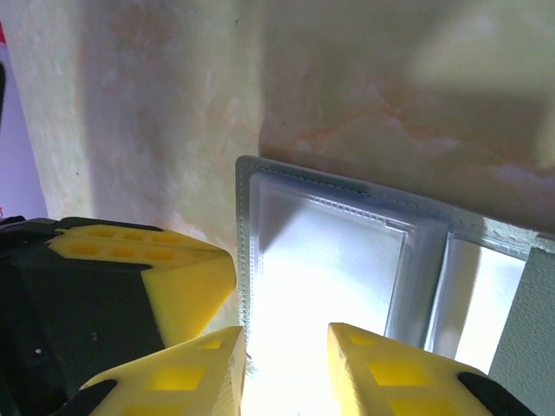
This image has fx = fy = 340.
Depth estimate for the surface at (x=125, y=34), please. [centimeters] 19 centimeters
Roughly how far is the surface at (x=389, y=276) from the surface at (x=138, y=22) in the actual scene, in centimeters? 18 centimeters
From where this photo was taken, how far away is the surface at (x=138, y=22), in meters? 0.18 meters
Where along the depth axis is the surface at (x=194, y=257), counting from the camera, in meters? 0.12 meters
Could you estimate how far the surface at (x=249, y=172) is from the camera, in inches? 5 inches
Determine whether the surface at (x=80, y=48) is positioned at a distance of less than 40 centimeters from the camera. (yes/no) yes
